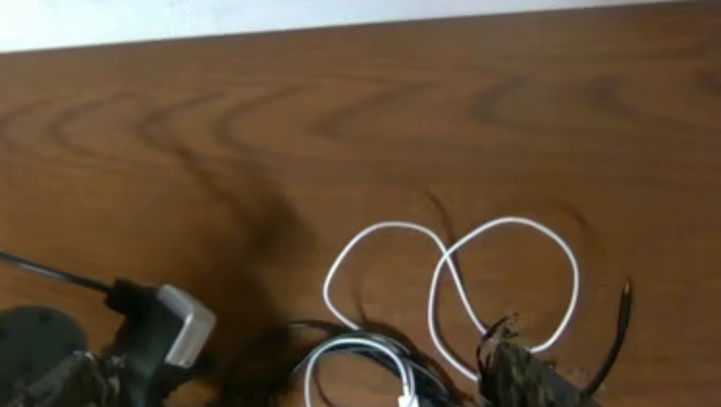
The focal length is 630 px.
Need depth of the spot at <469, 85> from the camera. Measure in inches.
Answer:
21.8
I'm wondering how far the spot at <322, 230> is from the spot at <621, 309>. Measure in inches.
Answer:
9.2
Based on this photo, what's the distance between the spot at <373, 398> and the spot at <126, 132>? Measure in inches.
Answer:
14.2
